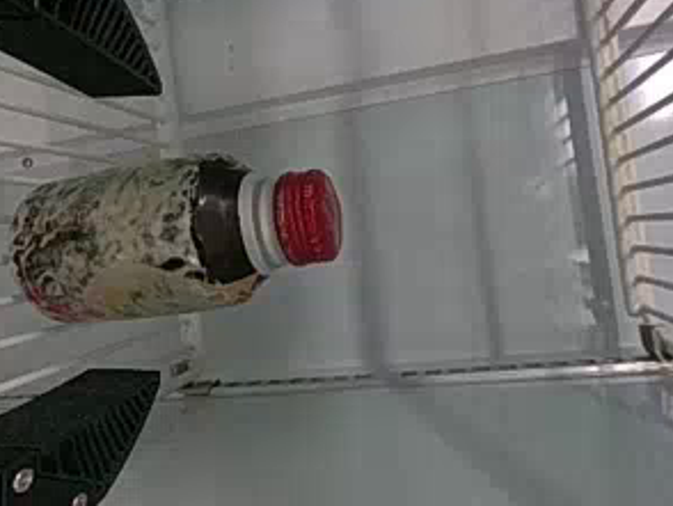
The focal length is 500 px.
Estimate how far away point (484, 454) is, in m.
0.190
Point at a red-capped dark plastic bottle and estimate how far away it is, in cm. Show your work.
Pixel: (154, 239)
Edges: (167, 162), (186, 312)
Size in the image = sqrt((186 - 167)**2 + (312 - 162)**2) = 151 px
Real size ~ 5.9 cm
Distance = focal length * real size / size in the image = 500 * 5.9 / 151 = 19.5 cm
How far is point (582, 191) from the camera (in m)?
0.311
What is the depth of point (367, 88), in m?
0.333
